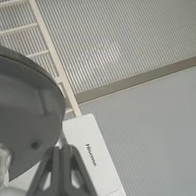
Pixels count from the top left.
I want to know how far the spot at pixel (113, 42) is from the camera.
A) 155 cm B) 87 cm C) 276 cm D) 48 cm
A
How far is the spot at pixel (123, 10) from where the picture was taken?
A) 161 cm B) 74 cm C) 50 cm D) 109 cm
A
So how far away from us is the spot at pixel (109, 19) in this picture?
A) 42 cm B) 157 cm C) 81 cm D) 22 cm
B
